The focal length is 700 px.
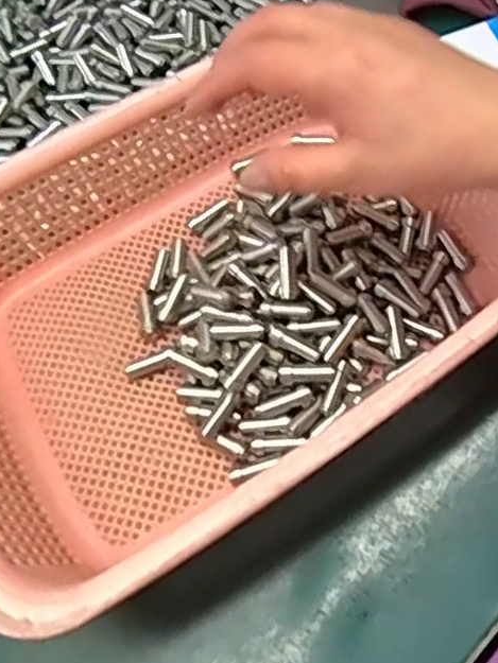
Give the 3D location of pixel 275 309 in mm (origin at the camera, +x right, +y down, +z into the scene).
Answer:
(15, -13, 360)

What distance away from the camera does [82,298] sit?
0.416 m

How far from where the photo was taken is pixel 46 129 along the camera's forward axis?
0.476 meters

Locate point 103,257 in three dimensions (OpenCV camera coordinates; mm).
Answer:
(-83, -46, 421)

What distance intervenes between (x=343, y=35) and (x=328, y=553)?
9.13 inches

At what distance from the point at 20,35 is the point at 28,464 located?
31.7 cm

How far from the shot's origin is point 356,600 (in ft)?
1.091

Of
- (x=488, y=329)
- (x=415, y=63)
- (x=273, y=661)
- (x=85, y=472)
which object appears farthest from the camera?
(x=85, y=472)

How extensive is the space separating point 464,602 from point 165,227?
251mm

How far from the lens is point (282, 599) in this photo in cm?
33.9

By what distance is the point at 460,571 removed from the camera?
1.080ft

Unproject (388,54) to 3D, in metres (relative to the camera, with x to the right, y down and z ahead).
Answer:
(0.053, -0.106, 0.251)

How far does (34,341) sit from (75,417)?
0.169 ft

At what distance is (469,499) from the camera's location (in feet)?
1.110

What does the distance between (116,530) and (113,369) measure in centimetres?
8.1

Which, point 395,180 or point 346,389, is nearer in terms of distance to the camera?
point 395,180

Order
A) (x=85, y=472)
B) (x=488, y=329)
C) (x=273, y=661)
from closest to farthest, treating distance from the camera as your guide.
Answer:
(x=488, y=329)
(x=273, y=661)
(x=85, y=472)

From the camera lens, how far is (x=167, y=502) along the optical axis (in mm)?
364

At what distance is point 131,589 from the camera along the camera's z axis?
0.283 m

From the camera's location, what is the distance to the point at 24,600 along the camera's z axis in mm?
287

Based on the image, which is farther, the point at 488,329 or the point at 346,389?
the point at 346,389

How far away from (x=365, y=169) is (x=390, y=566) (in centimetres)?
18.2
